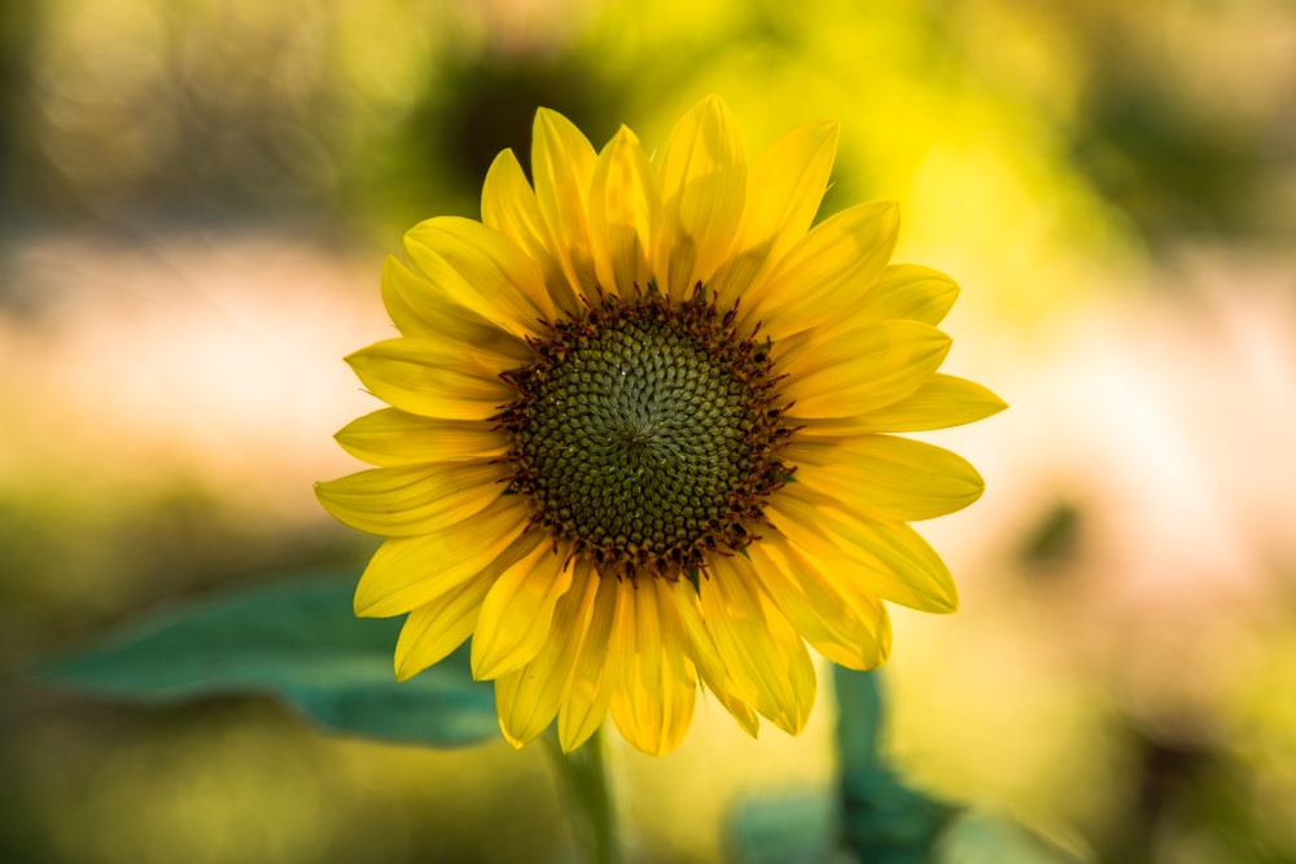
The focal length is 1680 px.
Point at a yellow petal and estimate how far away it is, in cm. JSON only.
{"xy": [699, 197], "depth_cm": 31.2}
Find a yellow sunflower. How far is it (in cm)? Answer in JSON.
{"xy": [655, 434], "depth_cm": 34.2}
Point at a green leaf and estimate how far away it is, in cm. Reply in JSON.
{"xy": [284, 665], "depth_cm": 36.9}
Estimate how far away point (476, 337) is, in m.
0.325
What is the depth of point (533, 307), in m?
0.328
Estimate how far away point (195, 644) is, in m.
0.375
